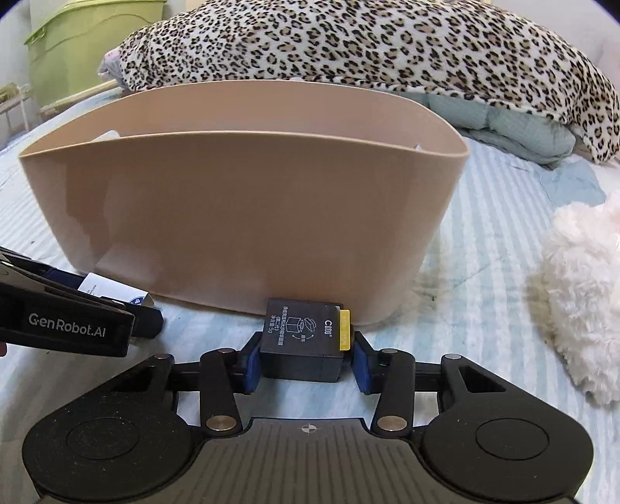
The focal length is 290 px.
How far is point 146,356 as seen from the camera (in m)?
0.149

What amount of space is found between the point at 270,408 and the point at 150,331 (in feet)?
0.269

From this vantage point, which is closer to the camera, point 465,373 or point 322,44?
point 465,373

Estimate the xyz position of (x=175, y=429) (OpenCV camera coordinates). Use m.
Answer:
(-0.029, 0.034, 0.051)

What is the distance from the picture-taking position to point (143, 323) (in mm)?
142

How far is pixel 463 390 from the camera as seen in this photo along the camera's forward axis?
67 millimetres

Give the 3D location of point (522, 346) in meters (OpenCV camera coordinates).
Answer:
(0.152, 0.053, 0.161)

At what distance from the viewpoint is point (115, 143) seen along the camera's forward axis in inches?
3.63

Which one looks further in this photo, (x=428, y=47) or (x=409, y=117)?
(x=428, y=47)

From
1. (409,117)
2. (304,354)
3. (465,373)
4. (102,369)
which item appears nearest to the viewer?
(465,373)

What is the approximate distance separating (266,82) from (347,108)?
0.281ft

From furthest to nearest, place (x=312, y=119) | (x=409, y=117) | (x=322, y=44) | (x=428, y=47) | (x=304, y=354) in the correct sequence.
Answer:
(x=322, y=44) > (x=428, y=47) > (x=312, y=119) > (x=409, y=117) > (x=304, y=354)

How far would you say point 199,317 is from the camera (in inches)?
6.74

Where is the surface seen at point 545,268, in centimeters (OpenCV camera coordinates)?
(16.6, -0.2, 15.4)

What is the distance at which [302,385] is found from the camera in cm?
14.7

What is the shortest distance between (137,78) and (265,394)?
93.8cm

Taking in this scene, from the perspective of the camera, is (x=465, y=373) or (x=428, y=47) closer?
(x=465, y=373)

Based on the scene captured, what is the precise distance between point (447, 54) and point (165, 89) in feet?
1.681

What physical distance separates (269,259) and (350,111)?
7.70 inches

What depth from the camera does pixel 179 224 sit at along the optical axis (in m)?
0.123

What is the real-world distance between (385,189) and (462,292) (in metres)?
0.137

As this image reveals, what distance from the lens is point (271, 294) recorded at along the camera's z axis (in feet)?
0.493

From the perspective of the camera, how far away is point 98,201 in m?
0.117
